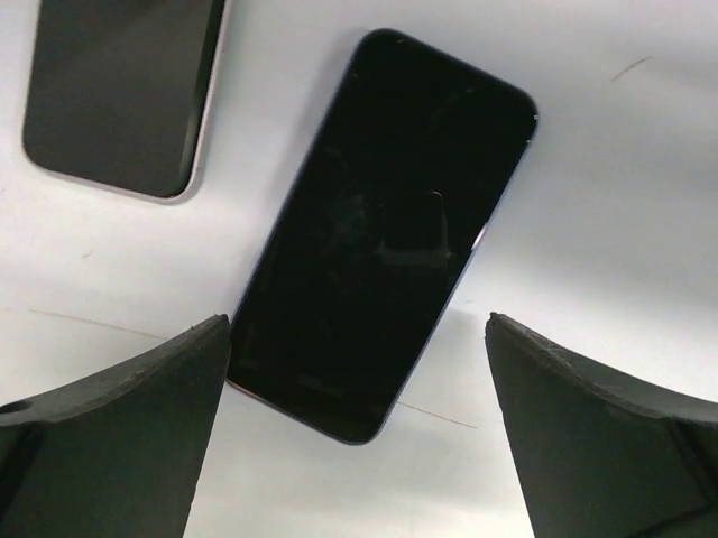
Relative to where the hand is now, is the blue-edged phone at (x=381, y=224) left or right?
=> Right
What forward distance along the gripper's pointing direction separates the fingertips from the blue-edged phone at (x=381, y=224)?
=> 33 mm
